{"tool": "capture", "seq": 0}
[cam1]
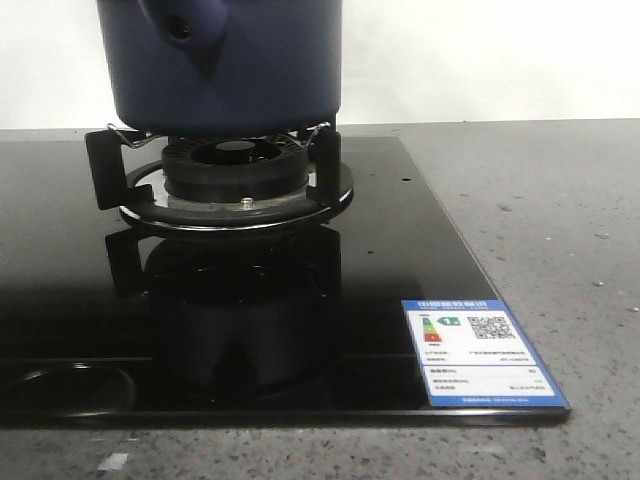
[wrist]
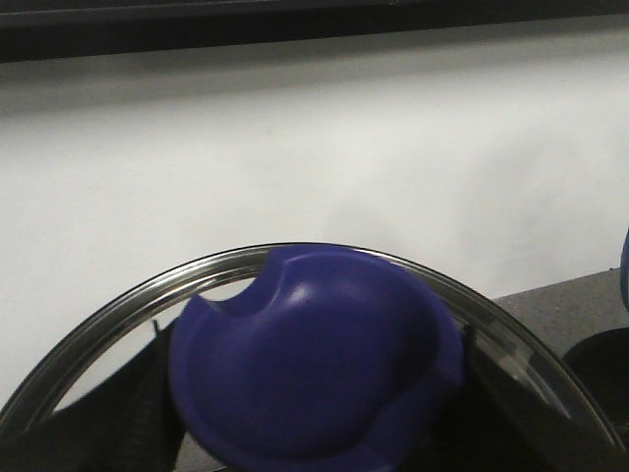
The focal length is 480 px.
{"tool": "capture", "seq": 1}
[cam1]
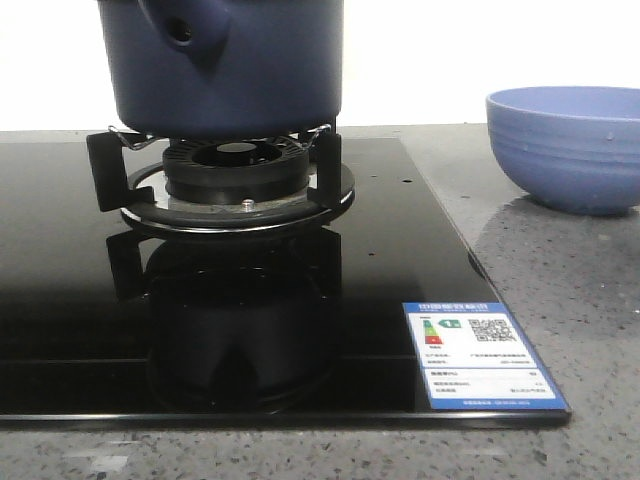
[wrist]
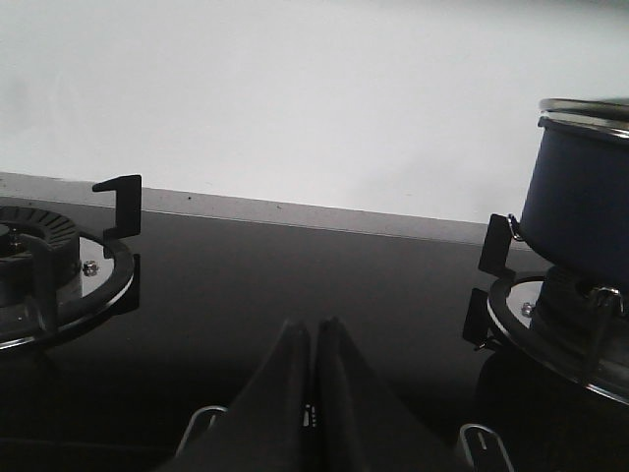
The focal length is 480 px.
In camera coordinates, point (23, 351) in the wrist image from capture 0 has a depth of 39.4 cm.
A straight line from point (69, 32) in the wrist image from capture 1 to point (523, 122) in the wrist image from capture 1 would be 50.8 cm long.
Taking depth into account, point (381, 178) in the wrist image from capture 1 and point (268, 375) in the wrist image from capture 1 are 51.1 cm apart.
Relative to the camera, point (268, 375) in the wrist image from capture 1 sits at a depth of 8.5 cm.
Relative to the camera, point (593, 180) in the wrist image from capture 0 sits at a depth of 50.0 cm.
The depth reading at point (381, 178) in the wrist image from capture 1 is 58.2 cm.
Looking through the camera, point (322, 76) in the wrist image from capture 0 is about 35.2 cm away.
